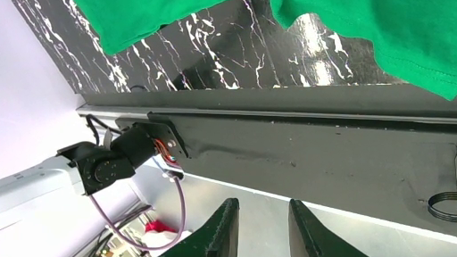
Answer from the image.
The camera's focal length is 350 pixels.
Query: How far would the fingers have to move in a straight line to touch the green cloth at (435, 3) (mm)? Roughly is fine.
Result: 174mm
